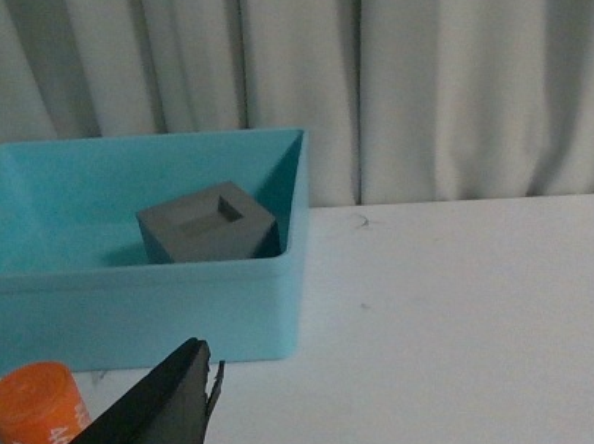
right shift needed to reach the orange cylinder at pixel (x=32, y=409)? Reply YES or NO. NO.
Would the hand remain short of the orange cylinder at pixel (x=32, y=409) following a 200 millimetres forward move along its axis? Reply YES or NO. NO.
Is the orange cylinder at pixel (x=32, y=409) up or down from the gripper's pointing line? Down.
